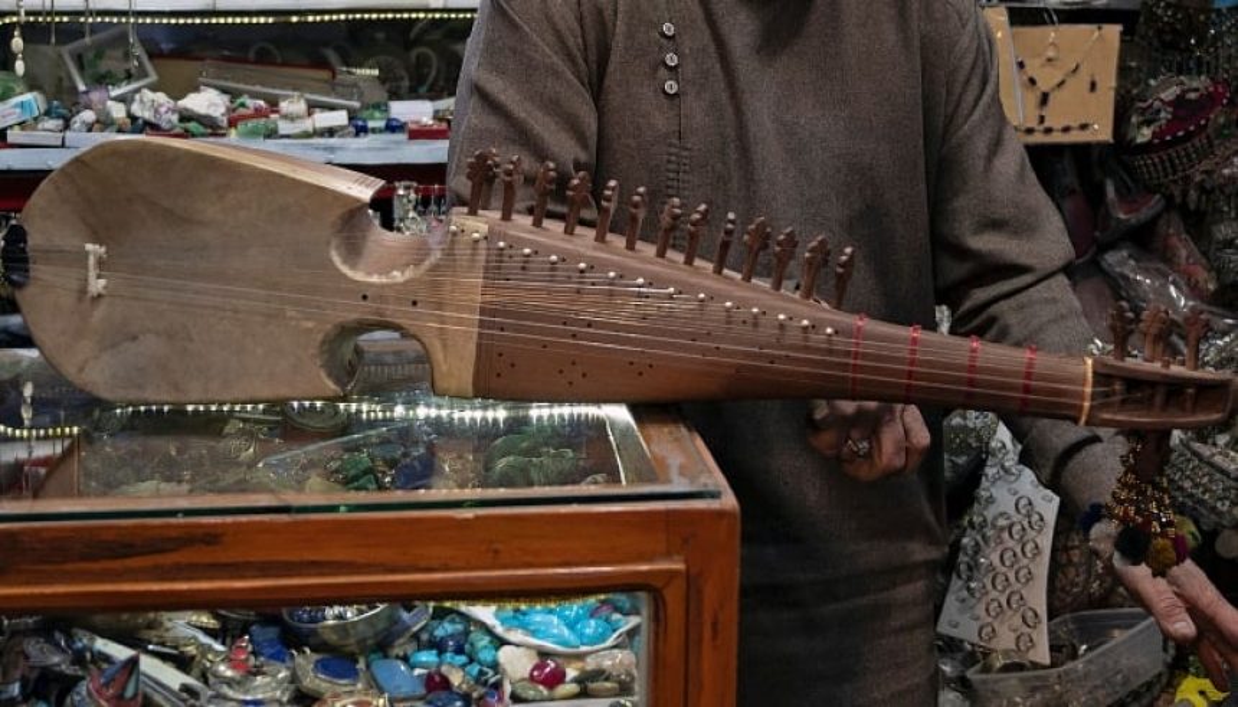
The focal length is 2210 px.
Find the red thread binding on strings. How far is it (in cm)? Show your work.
Pixel: (855, 353)
Endpoints: (852, 399), (860, 314)
Span in the image = sqrt((860 - 852)**2 + (399 - 314)**2) = 85 px
True span ~ 6.1 cm
Distance = focal length * true span / span in the image = 2210 * 6.1 / 85 = 158.6 cm
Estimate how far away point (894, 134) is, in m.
1.857
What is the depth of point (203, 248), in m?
1.562
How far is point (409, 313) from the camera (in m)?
1.576
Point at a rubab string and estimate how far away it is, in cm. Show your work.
Pixel: (349, 303)
Endpoints: (75, 288), (1076, 389)
Span in the image = sqrt((1076 - 75)**2 + (389 - 288)**2) = 1006 px
True span ~ 71.3 cm
Distance = focal length * true span / span in the image = 2210 * 71.3 / 1006 = 156.6 cm
